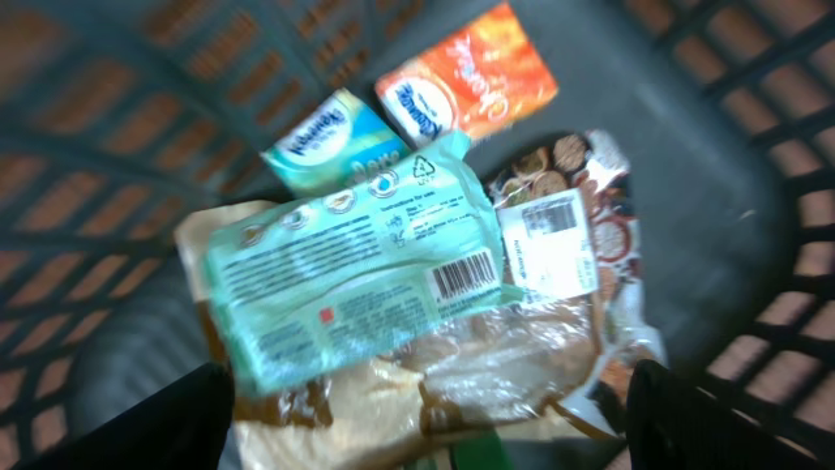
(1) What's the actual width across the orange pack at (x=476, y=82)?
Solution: Around 5 cm
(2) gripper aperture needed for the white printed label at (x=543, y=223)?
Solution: Around 4 cm
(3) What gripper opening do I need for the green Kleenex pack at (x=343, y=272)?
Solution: Around 7 cm
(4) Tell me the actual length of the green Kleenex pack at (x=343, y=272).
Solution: Around 13 cm
